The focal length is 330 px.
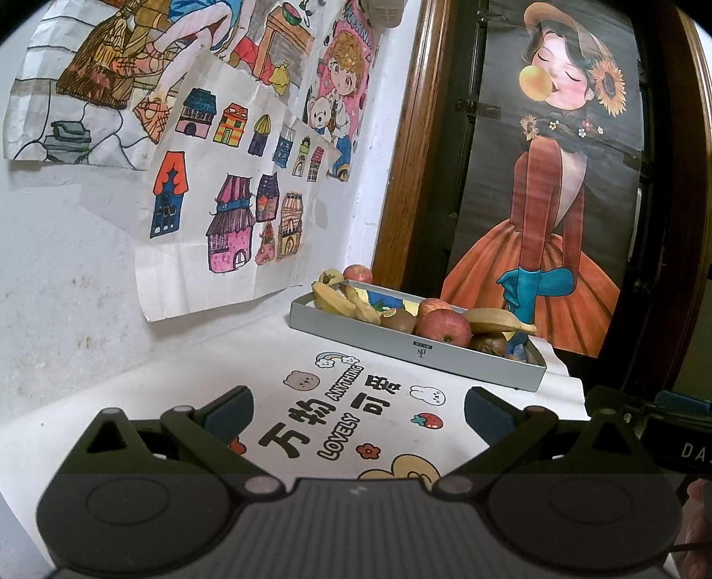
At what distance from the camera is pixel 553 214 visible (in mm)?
832

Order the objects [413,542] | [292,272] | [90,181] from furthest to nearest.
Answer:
[292,272], [90,181], [413,542]

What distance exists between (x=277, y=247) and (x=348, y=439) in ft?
0.974

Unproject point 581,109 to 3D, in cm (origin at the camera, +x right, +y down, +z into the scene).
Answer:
(71.3, -63.7, 72.5)

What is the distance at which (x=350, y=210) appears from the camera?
74.0cm

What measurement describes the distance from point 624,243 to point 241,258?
3.548ft

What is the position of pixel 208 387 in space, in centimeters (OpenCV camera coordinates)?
(-13.1, 6.8, 26.2)

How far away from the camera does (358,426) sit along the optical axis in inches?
10.24

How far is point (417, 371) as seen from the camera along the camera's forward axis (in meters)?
0.390

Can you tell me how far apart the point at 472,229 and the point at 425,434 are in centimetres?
77.8

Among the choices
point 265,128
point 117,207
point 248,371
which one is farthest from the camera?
point 265,128

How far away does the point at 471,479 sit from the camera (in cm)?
6.1

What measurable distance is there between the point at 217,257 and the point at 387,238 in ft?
1.606

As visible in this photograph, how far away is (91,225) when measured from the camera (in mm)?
181

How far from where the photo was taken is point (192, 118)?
0.783ft

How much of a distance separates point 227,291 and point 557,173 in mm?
951

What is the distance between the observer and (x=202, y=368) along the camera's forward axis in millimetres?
289

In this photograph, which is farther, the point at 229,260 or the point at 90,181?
the point at 229,260

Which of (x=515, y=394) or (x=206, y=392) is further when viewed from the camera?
(x=515, y=394)

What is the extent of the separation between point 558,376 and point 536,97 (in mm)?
861

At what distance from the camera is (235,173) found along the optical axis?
0.326 meters

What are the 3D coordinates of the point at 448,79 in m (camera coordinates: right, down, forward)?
(0.274, -0.699, 0.803)

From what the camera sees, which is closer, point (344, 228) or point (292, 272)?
point (292, 272)
